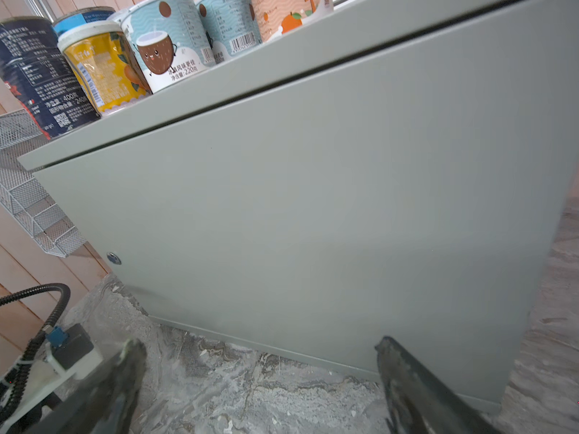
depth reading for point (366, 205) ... 0.176 meters
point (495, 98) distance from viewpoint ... 0.125 meters
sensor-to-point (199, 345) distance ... 0.407 meters
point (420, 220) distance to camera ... 0.172 meters
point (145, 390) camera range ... 0.365 meters
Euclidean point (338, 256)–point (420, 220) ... 0.067 meters
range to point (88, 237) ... 0.354 meters
